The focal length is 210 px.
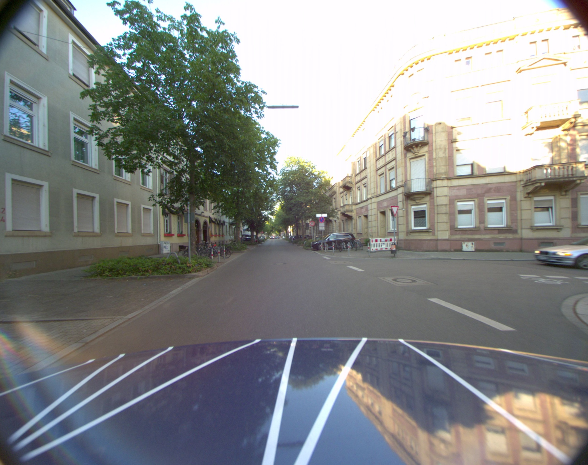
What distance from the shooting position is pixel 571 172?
1184 cm

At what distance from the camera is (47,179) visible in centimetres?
881

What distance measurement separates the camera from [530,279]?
23.3 feet

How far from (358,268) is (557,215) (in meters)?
13.5

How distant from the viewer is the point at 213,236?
32.1 meters

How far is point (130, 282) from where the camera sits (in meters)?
7.61

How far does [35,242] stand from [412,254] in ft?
65.0

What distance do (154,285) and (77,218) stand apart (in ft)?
23.5

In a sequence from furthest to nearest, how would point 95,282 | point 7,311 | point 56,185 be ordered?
point 56,185
point 95,282
point 7,311

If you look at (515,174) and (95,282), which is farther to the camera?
(515,174)

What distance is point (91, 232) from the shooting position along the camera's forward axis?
436 inches

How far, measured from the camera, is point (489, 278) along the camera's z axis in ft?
23.8

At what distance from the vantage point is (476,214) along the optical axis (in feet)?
45.7

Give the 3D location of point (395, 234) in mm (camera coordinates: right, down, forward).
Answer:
(8481, -3, 17362)

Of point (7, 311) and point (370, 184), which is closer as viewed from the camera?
point (7, 311)

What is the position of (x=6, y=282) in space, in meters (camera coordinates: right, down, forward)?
(-10.28, 1.70, 7.35)

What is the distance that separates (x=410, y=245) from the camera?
1556cm

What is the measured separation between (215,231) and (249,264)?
80.3 ft

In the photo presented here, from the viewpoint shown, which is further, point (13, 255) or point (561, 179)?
point (561, 179)

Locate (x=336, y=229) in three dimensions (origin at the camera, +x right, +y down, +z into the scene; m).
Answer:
(6.99, -0.88, 35.04)

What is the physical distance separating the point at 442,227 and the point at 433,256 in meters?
2.53

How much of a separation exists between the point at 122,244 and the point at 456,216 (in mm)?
22135

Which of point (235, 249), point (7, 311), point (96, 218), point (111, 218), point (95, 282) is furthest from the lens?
point (235, 249)
